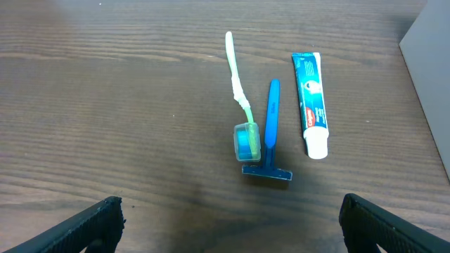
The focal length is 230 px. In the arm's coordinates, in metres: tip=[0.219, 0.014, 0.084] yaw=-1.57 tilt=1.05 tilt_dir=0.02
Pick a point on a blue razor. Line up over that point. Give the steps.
Blue razor: pixel (266, 171)
Where the gripper would land: (229, 241)
Gap right in the image ≈ 0.031 m
Gap up in the image ≈ 0.052 m
Image right, in the arm's axes = (cos(yaw), sin(yaw)) = (cos(-1.57), sin(-1.57)) = (0.001, -1.000)
Image up, in the arm's axes = (-sin(yaw), cos(yaw)) = (1.000, 0.001)
Move = gap right × image right + gap up × image up = 0.031 × (0.001, -1.000) + 0.052 × (1.000, 0.001) = (0.052, -0.031) m
Target = tip + move = (0.219, 0.014) + (0.052, -0.031) = (0.271, -0.017) m
Distance to move = √(0.052² + (-0.031)²) = 0.061 m
Lined up to begin with (within 0.02 m)? 0.061 ≥ 0.02, so no
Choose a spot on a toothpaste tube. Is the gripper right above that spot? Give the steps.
Toothpaste tube: pixel (306, 60)
Where the gripper would land: (229, 241)
Gap right in the image ≈ 0.088 m
Gap up in the image ≈ 0.180 m
Image right, in the arm's axes = (cos(yaw), sin(yaw)) = (cos(-1.57), sin(-1.57)) = (0.001, -1.000)
Image up, in the arm's axes = (-sin(yaw), cos(yaw)) = (1.000, 0.001)
Move = gap right × image right + gap up × image up = 0.088 × (0.001, -1.000) + 0.180 × (1.000, 0.001) = (0.180, -0.088) m
Target = tip + move = (0.219, 0.014) + (0.180, -0.088) = (0.399, -0.074) m
Distance to move = √(0.180² + (-0.088)²) = 0.200 m
Lined up (within 0.02 m)? 0.200 ≥ 0.02, so no
